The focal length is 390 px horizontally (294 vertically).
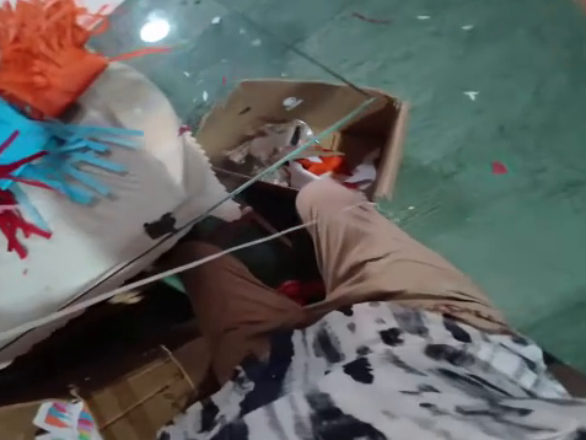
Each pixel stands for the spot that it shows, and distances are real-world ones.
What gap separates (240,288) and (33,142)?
17.45 inches

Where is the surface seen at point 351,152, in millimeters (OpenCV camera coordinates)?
(170, -276, 1247)

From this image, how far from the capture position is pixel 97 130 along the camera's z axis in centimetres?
44.8

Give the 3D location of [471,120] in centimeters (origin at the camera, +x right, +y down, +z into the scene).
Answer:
(49.1, -38.1, 123.2)

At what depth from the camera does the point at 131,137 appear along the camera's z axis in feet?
1.454

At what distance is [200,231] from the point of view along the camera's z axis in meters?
0.885

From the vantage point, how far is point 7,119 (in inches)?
16.96

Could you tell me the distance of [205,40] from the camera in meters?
1.345

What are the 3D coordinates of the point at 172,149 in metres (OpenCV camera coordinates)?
(-0.163, -0.128, 0.499)

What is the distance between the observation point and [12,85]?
0.436 metres

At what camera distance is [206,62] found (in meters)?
1.325

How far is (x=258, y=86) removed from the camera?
0.971 m

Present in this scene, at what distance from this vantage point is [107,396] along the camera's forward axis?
554 mm

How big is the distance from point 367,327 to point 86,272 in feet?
1.176
